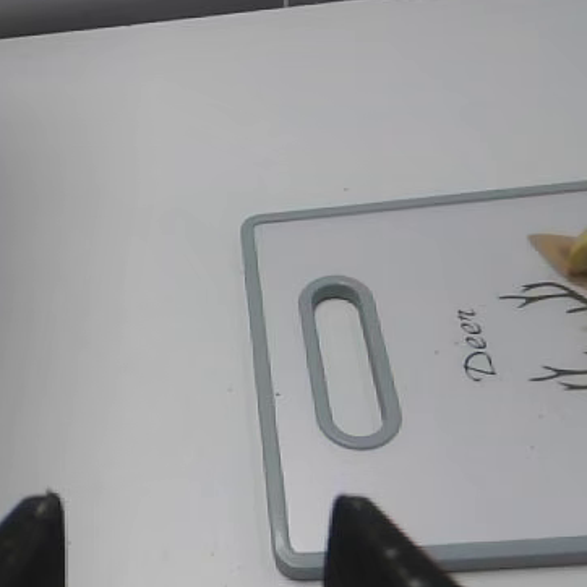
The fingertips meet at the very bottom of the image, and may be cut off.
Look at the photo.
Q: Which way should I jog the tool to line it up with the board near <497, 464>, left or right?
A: right
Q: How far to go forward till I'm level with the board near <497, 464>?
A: 21.7 cm
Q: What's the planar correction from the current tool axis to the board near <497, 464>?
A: 13.8 cm to the right; 10.3 cm down
